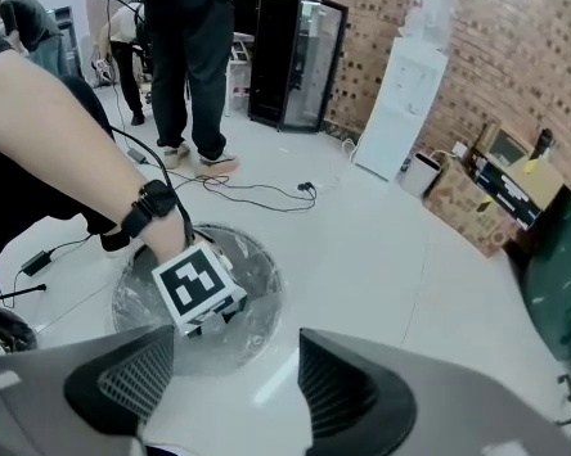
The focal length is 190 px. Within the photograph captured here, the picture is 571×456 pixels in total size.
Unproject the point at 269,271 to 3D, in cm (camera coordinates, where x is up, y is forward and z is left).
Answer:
(-6.6, 29.1, 2.3)

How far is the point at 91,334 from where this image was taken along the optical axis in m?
0.320

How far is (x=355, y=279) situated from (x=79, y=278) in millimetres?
964

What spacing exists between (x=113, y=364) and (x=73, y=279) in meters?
0.725

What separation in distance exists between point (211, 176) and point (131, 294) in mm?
813

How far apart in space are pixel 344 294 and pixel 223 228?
1.584 ft

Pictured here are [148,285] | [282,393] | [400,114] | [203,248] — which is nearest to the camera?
[203,248]

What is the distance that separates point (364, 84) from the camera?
134.4cm

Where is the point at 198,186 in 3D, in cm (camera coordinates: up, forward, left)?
(20.0, 84.3, 40.3)

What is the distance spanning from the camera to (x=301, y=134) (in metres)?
1.597

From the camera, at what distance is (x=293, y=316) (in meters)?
0.539

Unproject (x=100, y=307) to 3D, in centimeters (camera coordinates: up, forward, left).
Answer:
(-24.0, 37.7, 52.7)

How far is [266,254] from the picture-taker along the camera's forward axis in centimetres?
30.3

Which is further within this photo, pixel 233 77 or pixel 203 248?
pixel 233 77

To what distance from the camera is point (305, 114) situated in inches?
60.88

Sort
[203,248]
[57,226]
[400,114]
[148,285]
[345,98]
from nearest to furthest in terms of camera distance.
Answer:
1. [203,248]
2. [148,285]
3. [57,226]
4. [400,114]
5. [345,98]

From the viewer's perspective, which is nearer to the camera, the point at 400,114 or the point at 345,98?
the point at 400,114

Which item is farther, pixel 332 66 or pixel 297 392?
pixel 332 66

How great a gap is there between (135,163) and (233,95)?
1.275 metres

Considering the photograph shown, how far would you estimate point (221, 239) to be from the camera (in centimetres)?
32.1

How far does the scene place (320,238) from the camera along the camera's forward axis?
2.570 feet

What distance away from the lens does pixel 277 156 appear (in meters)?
1.207

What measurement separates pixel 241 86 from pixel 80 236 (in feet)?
6.217
